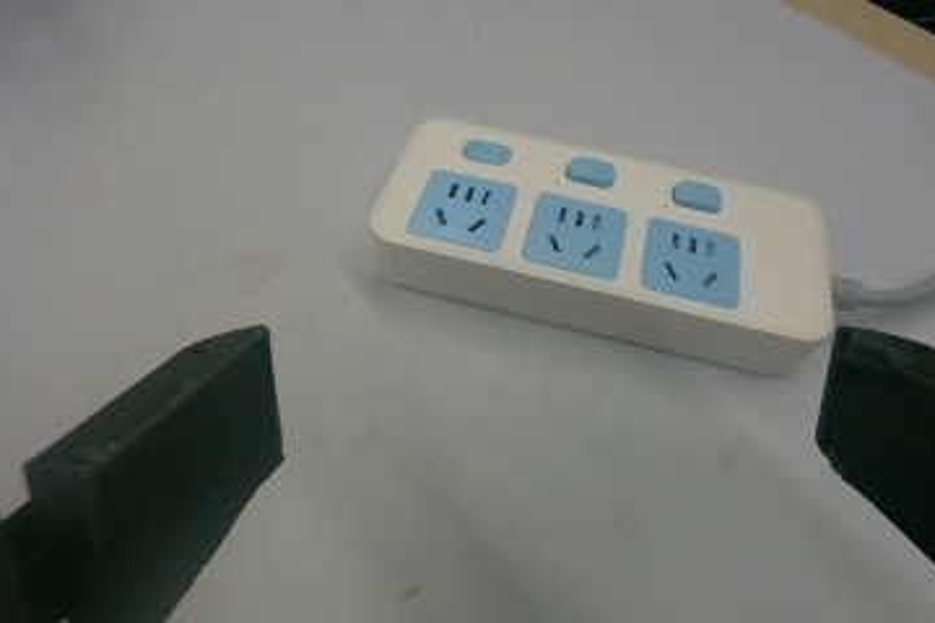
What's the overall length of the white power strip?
about 16 centimetres
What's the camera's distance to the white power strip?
about 20 centimetres
